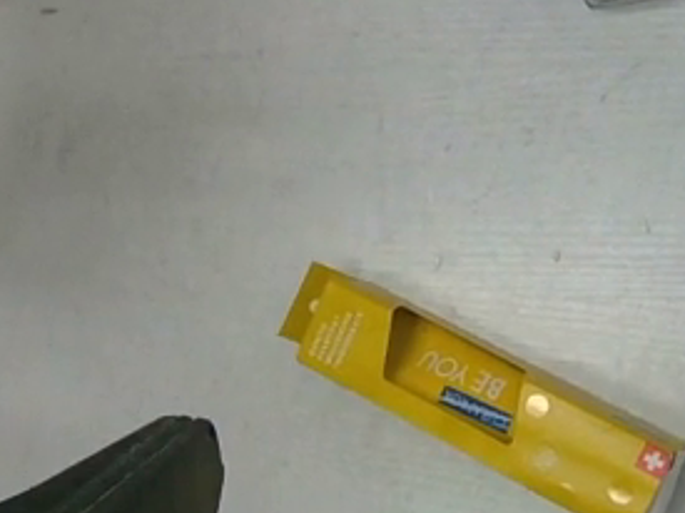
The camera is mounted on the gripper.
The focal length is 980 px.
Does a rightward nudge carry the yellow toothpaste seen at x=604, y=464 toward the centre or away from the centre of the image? away from the centre
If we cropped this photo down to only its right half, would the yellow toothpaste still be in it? yes
